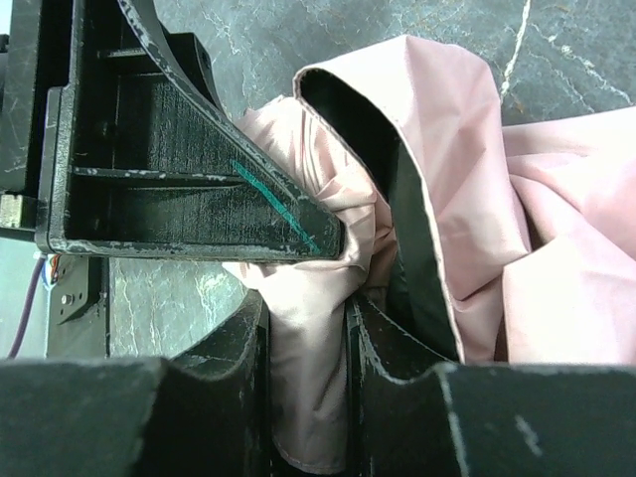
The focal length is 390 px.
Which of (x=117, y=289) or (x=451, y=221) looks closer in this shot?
(x=451, y=221)

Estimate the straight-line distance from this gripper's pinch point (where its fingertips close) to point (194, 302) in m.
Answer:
0.118

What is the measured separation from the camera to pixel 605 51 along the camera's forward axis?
0.121 m

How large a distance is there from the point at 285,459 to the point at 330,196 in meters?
0.079

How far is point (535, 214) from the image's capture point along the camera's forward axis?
0.113 m

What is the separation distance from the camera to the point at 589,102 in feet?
0.398

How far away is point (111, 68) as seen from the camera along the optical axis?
12.5 cm

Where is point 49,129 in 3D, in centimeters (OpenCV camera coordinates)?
(-8.0, -3.3, 11.5)

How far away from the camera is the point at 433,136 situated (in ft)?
0.316

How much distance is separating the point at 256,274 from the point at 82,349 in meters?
0.278

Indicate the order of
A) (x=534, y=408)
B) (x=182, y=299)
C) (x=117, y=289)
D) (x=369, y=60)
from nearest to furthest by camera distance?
(x=534, y=408), (x=369, y=60), (x=182, y=299), (x=117, y=289)

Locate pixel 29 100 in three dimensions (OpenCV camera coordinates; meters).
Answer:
(-0.085, -0.041, 0.115)

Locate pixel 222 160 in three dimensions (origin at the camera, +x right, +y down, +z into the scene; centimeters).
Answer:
(-3.0, -2.5, 12.3)

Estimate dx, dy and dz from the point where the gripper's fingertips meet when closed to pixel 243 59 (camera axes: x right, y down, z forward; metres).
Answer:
(-0.045, -0.136, 0.103)

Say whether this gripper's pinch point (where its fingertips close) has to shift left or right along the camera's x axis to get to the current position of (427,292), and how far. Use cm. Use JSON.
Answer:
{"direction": "right", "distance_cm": 3.1}

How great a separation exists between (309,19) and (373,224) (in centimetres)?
15.1

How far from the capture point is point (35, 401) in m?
0.032

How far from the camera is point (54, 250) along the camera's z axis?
4.59 inches

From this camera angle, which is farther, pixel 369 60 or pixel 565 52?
pixel 565 52

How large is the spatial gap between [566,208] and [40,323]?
0.471 m

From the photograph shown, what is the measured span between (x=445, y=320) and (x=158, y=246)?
3.41 inches

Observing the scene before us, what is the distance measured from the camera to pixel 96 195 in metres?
0.123

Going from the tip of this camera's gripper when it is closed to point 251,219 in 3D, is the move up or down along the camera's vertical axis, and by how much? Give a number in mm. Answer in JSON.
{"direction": "up", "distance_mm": 24}

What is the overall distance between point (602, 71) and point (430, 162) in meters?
0.073

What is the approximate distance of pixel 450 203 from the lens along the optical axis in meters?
0.104

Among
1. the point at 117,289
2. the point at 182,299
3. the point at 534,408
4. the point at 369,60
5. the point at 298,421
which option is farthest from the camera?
the point at 117,289
